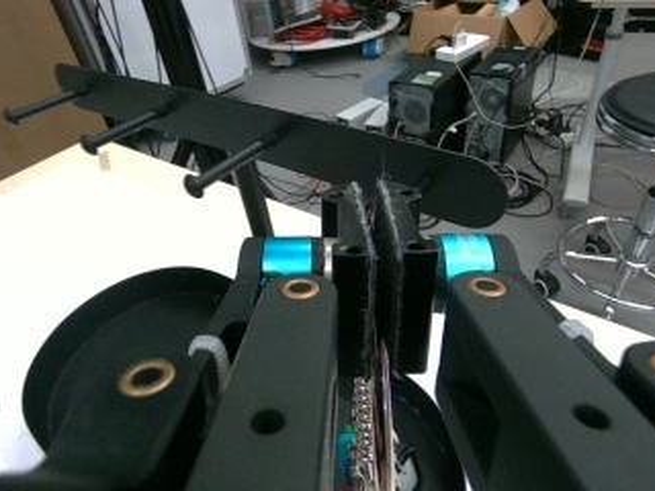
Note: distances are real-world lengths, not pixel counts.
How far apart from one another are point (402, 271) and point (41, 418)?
300mm

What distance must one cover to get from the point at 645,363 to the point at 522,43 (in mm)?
2338

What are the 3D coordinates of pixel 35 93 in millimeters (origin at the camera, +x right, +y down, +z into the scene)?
(-1077, -564, 1637)

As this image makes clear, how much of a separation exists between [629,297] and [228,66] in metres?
2.02

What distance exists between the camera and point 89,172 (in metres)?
0.57

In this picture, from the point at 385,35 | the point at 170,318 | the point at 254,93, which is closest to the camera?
the point at 170,318

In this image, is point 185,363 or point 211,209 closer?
point 185,363

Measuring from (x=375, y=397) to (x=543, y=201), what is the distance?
5.039ft

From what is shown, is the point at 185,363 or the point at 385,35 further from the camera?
the point at 385,35

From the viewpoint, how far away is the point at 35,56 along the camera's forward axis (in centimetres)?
159.8

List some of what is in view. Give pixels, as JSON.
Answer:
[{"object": "bead chain", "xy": [363, 430]}]

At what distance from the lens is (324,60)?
2.71 meters

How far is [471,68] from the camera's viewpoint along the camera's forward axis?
5.009ft

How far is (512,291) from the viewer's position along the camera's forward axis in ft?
0.25

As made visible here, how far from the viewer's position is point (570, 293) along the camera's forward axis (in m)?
1.13

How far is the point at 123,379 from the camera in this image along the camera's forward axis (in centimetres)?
5.9

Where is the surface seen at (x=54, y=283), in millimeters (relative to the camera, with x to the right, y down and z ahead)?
(-251, 35, 407)

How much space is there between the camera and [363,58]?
2651 mm
